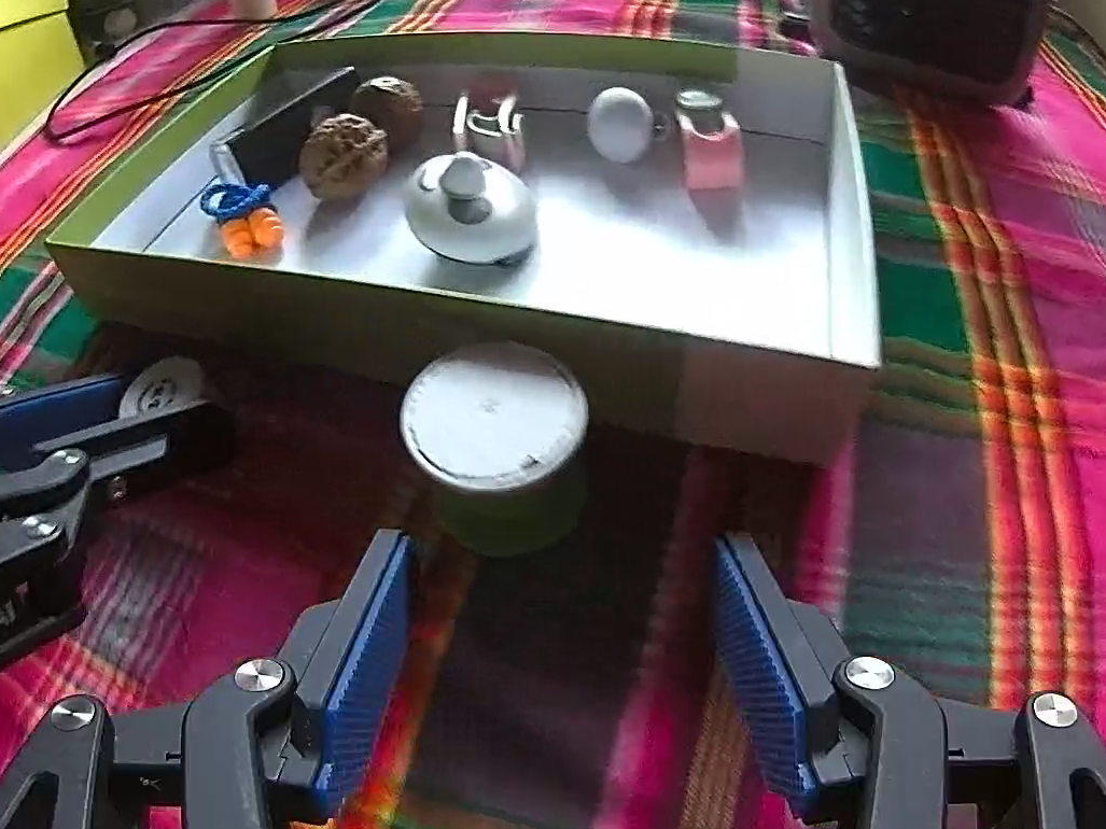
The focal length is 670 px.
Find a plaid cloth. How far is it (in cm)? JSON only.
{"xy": [1102, 490], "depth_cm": 12.9}
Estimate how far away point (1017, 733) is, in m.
0.061
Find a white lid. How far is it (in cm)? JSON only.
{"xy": [492, 417], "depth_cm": 12.1}
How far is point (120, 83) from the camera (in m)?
0.364
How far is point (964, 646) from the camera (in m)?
0.112
